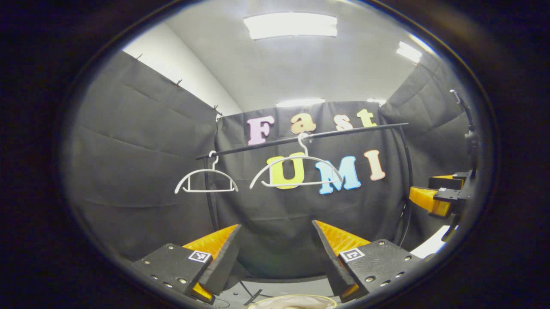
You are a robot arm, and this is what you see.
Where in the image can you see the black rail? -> column 286, row 140
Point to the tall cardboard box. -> Not in this picture
